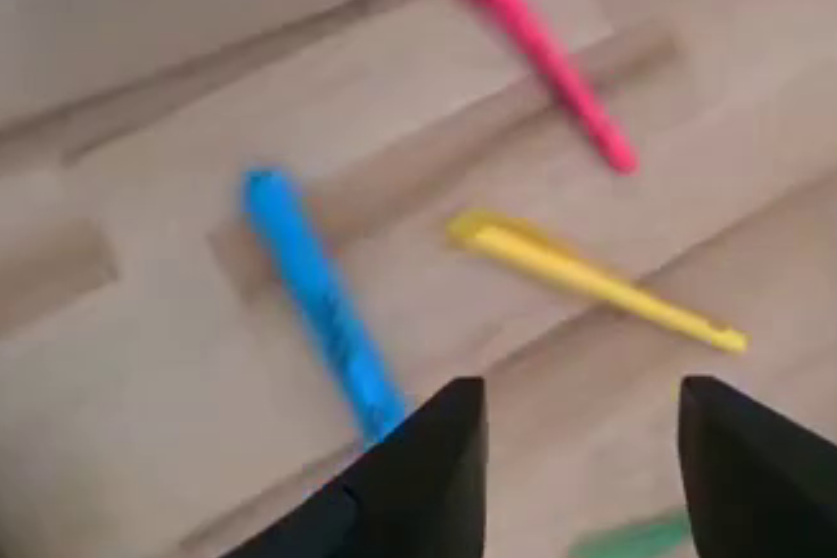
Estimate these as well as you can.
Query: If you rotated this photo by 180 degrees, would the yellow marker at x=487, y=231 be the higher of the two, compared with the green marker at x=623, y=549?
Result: no
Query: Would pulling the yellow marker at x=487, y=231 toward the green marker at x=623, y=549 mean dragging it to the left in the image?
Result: no
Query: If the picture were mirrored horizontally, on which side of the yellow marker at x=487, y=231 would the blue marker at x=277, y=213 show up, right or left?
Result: right
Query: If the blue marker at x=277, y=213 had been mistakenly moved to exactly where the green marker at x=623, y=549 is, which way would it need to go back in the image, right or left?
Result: left
